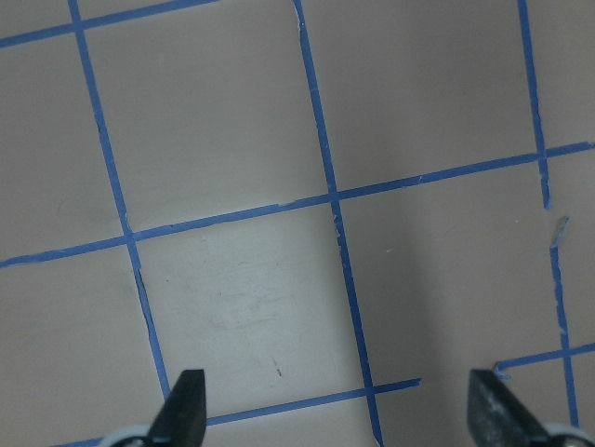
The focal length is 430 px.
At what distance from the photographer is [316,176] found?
492 millimetres

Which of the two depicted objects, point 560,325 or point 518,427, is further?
point 560,325

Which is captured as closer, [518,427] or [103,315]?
[518,427]

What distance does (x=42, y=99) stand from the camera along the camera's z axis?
47.9cm

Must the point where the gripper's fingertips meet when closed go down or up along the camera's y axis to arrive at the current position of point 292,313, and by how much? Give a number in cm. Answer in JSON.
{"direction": "down", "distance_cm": 4.7}

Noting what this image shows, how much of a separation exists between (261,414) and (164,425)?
1.482ft

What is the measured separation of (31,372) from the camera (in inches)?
20.36

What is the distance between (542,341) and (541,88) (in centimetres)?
29.6

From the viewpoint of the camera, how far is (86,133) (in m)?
0.484

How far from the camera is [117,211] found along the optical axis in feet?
1.623

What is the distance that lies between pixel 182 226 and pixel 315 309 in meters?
0.183

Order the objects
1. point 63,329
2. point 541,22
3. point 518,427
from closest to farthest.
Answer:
point 518,427, point 541,22, point 63,329

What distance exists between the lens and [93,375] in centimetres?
51.8

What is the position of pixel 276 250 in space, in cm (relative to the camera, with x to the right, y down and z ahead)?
(-2.7, 3.0, 50.2)

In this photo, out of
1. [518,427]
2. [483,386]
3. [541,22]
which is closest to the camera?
[518,427]

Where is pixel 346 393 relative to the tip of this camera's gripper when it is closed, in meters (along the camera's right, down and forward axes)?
(0.044, 0.147, 0.364)

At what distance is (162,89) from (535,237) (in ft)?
1.503

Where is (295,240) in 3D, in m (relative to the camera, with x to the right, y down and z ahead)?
(-0.006, 0.018, 0.501)

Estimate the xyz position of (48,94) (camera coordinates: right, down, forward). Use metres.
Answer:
(-0.280, -0.145, 0.479)

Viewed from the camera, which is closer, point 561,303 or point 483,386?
point 483,386

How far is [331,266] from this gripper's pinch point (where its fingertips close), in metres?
0.346

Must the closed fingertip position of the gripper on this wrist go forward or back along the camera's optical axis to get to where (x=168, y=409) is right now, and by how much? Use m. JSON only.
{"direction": "back", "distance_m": 0.041}

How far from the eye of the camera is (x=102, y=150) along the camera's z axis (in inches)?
19.15

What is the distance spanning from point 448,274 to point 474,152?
0.143 metres

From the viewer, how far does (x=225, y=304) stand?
0.509m

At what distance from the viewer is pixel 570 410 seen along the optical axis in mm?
528
